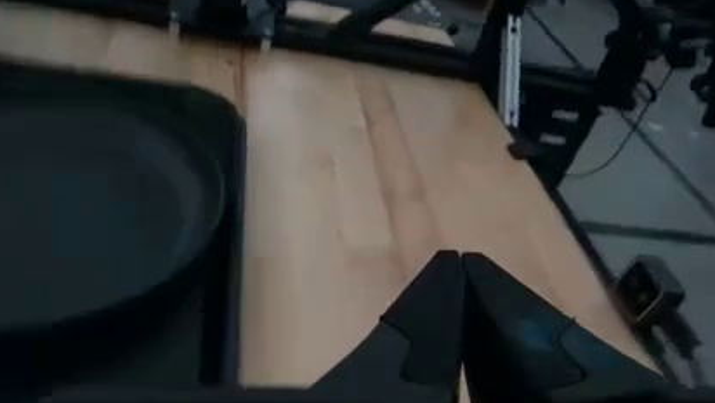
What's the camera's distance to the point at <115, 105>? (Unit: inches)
21.4 in.

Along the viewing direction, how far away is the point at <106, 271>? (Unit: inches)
15.7 in.

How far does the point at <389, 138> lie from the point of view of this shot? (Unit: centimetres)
62.4 cm.

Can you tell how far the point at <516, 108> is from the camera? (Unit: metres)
0.731 m.

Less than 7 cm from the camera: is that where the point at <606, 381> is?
Yes.

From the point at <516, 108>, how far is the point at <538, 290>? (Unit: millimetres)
323 mm.

